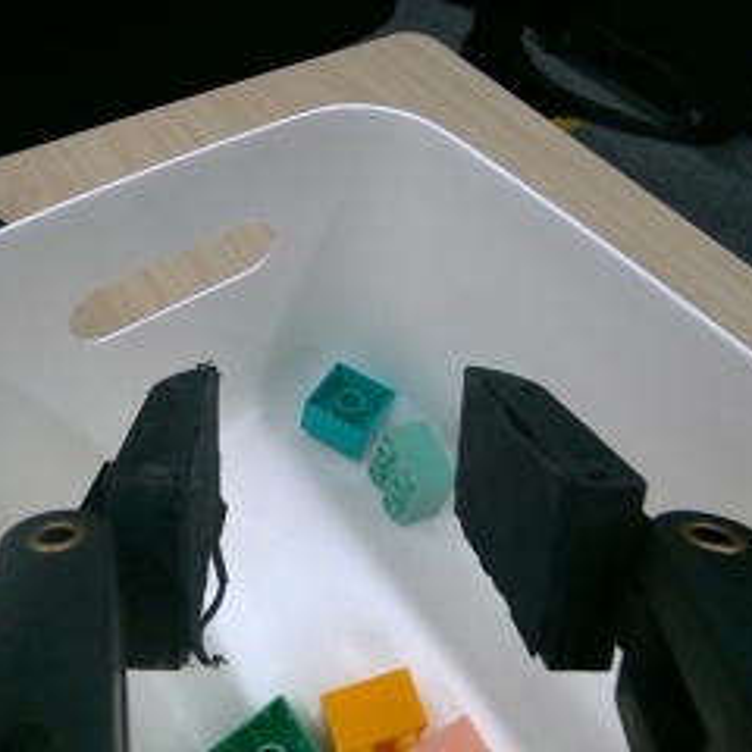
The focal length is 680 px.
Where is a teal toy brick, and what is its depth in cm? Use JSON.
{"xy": [349, 402], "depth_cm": 31.4}
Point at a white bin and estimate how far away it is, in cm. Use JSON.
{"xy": [430, 274], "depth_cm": 26.1}
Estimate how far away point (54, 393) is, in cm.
24.8
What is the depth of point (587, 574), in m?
0.073
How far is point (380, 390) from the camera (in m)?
0.311
